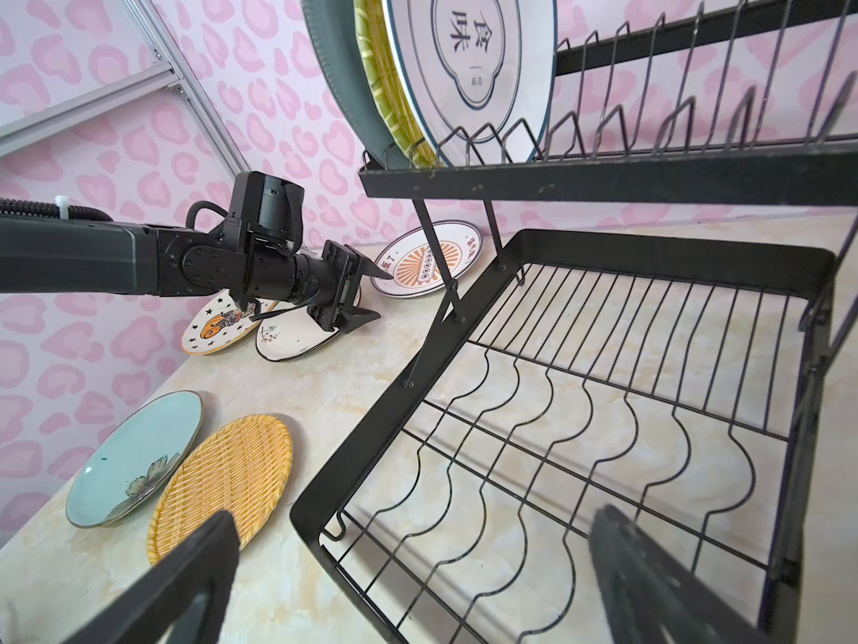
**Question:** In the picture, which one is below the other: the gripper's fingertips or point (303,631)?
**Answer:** Point (303,631).

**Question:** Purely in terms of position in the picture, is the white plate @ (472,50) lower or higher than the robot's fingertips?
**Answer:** Higher.

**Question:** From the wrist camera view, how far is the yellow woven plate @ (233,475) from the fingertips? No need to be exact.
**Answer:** 42 centimetres.

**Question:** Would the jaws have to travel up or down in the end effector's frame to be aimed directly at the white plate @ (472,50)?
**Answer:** Up.

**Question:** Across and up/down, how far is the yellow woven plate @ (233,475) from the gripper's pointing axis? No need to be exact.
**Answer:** Left 21 centimetres, then down 26 centimetres.

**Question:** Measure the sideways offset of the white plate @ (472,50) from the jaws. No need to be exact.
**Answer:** Right 5 centimetres.

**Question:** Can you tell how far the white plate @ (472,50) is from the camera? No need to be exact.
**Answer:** 26 centimetres.

